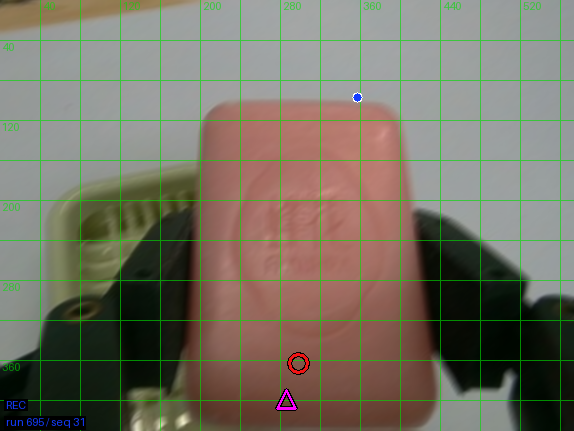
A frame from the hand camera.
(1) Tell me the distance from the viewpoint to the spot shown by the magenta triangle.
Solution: Somewhere near 6.8 cm.
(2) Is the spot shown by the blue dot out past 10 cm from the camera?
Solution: yes
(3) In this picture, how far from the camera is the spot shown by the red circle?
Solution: Approximately 6.9 cm.
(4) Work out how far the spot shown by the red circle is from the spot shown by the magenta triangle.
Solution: It's about 0.6 cm.
